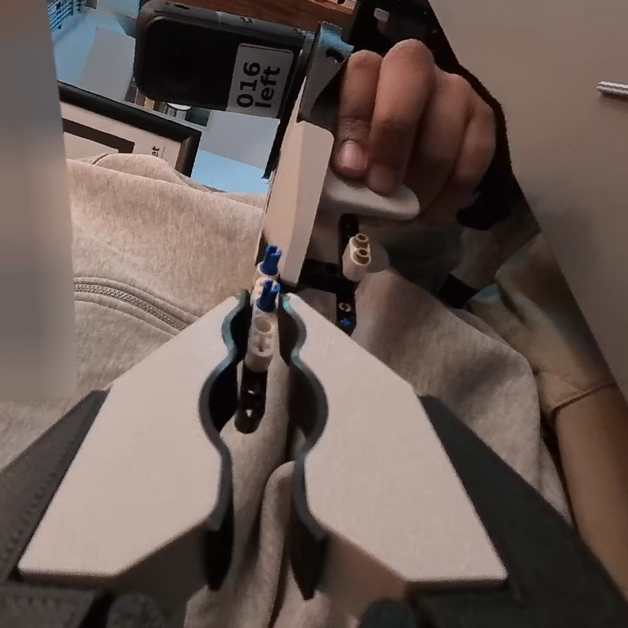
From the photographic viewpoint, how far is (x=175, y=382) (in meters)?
0.094

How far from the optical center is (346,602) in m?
0.072

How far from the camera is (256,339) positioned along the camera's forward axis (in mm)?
137

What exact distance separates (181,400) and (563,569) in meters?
0.064

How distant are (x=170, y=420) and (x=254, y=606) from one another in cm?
17.8

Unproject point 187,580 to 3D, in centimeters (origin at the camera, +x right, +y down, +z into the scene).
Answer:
(-1.8, 3.8, 6.7)

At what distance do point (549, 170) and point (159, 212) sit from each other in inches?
10.00

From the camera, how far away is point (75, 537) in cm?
6.3

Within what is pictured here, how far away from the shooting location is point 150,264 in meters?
0.341

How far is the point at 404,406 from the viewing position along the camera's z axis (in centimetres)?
9.3

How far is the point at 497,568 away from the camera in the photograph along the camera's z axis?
6.6cm

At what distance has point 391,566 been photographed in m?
0.064

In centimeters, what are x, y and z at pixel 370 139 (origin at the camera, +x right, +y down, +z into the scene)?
(2.0, -6.9, 20.8)

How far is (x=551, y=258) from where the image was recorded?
0.332 meters

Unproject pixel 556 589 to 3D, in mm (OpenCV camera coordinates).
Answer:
(30, 35, 64)
